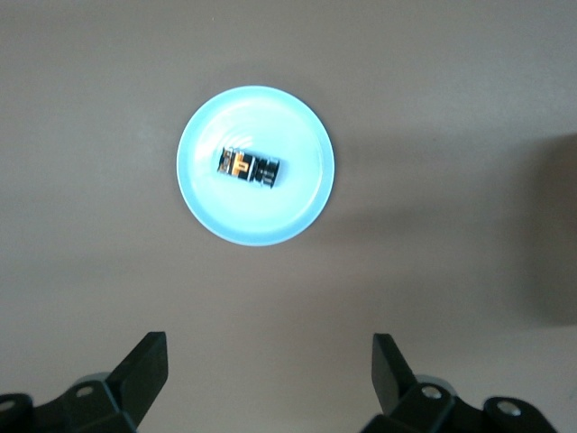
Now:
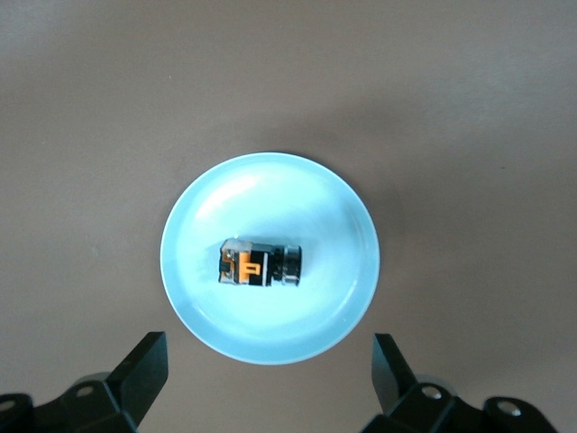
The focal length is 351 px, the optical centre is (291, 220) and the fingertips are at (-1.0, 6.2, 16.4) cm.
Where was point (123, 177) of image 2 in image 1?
[163, 84]
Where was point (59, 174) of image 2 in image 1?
[117, 72]
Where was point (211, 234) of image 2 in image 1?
[217, 139]
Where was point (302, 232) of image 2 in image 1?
[283, 152]
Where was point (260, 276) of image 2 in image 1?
[247, 173]
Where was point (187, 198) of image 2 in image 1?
[205, 110]
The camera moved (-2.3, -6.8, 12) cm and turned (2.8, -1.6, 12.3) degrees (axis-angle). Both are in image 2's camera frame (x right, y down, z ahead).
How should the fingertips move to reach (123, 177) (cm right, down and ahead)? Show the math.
In image 1: (163, 84)
Lens distortion: small
Without the rotation = (163, 84) rotated by (-2.8, 1.6, -12.3) degrees = (152, 133)
Parallax in y = 133 − 177 = -44 px
Pixels from centre = 133 − 220 = -87 px
Depth = (focal length × move down − pixels from centre × move ahead) ÷ parallax = (351 × (-6.8) − (-87) × 12) ÷ (-44) = (-2386.8 − (-1044)) ÷ (-44) = -1342.8 ÷ (-44) = 30.5 cm
Right of the camera = (x − centre x) × depth ÷ focal length = (123 − 291) × 30.5 ÷ 351 = -14.6 cm
Down from the camera = (y − centre y) × depth ÷ focal length = (177 − 220) × 30.5 ÷ 351 = -3.7 cm
From the fingertips = (right, down, depth) − fingertips = (-14.6, -3.7, 30.5) − (-1.0, 6.2, 16.4) = (-13.6, -9.9, 14.1) cm
Would the fingertips close on that exact spot? no
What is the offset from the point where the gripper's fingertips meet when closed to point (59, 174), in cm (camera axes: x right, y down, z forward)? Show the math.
In image 1: (117, 72)
Lens distortion: small
Without the rotation = (117, 72) rotated by (-2.8, 1.6, -12.3) degrees = (107, 131)
Parallax in x = 107 − 59 = 48 px
Pixels from centre = 107 − 291 = -184 px
Depth = (focal length × move right − pixels from centre × move ahead) ÷ parallax = (351 × (-2.3) − (-184) × 12) ÷ 48 = (-807.3 − (-2208)) ÷ 48 = 1400.7 ÷ 48 = 29.2 cm
Right of the camera ≈ -19.5 cm
Down from the camera ≈ -3.9 cm
From the fingertips = (right, down, depth) − fingertips = (-19.5, -3.9, 29.2) − (-1.0, 6.2, 16.4) = (-18.5, -10.1, 12.8) cm
Would the fingertips close on that exact spot? no
